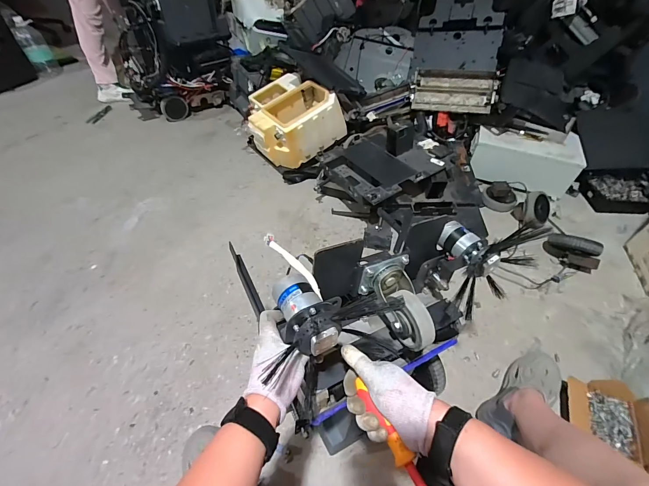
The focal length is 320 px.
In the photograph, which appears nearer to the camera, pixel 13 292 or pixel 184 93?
pixel 13 292

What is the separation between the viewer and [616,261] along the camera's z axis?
1.250 metres

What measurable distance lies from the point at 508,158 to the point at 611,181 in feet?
1.510

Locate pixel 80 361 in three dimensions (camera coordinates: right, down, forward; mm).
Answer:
(-724, 351, 948)

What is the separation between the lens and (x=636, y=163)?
1363 mm

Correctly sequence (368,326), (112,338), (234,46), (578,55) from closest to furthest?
(368,326), (112,338), (578,55), (234,46)

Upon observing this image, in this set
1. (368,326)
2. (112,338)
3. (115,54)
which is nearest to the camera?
(368,326)

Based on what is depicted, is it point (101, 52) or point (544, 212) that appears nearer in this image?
point (544, 212)

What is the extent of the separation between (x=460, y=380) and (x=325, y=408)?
1.964ft

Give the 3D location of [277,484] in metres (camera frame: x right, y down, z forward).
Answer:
(-0.112, 0.582, 0.769)

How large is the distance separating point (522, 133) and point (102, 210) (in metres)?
1.909

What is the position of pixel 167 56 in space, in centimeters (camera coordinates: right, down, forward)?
(-82.7, -98.2, 168.3)

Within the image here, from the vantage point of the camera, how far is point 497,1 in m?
1.596

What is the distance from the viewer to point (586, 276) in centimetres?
115.6

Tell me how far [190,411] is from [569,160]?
5.445 feet

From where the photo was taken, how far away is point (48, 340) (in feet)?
3.288

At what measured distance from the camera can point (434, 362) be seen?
77.9 cm

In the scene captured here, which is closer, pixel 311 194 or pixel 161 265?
pixel 161 265

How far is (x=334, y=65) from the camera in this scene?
1767mm

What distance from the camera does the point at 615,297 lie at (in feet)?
3.681

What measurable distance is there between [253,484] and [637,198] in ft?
5.820

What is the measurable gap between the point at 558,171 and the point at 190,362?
5.262 feet

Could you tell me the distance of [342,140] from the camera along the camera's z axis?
62.98 inches
